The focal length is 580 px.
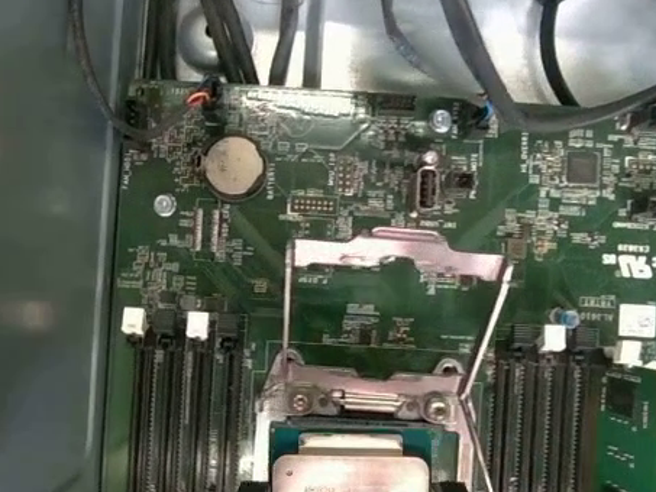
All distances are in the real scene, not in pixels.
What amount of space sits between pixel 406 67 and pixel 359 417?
13.0cm

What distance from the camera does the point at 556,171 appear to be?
206mm

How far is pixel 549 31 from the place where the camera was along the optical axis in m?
0.213

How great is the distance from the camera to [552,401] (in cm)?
19.6

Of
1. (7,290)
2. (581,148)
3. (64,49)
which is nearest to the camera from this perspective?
(7,290)

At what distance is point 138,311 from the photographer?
179 mm

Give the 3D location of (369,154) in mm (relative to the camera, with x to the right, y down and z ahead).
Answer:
(15, -32, 204)

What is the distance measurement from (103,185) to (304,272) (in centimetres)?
7.4

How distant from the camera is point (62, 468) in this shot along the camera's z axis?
16.6 centimetres

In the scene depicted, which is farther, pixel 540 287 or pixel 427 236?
pixel 540 287

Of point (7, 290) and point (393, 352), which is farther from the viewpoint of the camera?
point (393, 352)

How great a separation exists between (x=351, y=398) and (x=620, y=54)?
0.544 ft

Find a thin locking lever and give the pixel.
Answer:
(490, 327)

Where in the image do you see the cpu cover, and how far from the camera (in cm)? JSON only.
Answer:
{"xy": [394, 253], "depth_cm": 15.4}

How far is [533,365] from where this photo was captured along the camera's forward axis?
19.6cm

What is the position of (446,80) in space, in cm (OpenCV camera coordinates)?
(4.5, -6.2, 22.1)

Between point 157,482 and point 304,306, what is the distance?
0.257ft

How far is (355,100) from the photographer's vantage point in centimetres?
20.6

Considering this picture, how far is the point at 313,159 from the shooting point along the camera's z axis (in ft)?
0.667
